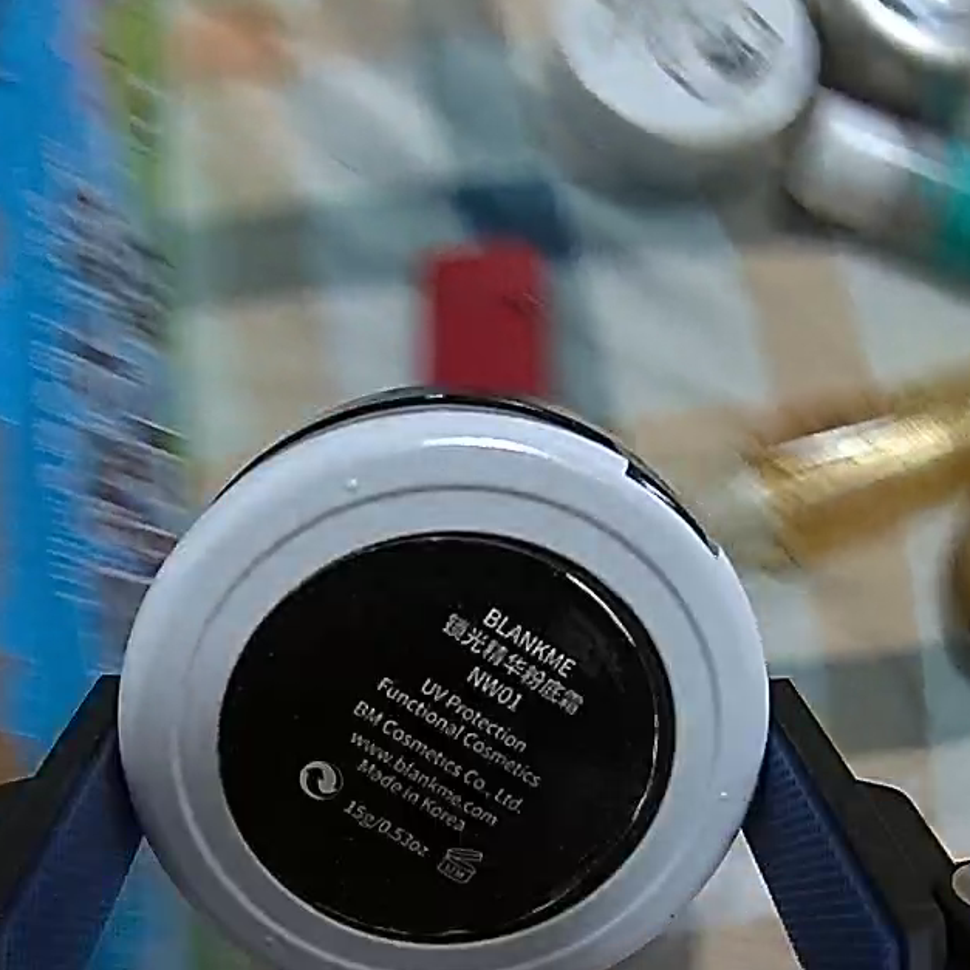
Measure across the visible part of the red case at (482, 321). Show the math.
True size ≈ 3.5 cm
Endpoints: (424, 321), (549, 321)
Size in pixels = 549 - 424 = 125 px
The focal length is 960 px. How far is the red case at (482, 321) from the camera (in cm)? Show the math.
Depth = focal length × true size / size in pixels = 960 × 3.5 / 125 = 26.9 cm
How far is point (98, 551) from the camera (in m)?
0.177
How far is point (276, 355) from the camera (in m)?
0.276
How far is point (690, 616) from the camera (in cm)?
9.7
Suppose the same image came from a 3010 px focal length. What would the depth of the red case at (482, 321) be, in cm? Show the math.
Depth = focal length × true size / size in pixels = 3010 × 3.5 / 125 = 84.3 cm
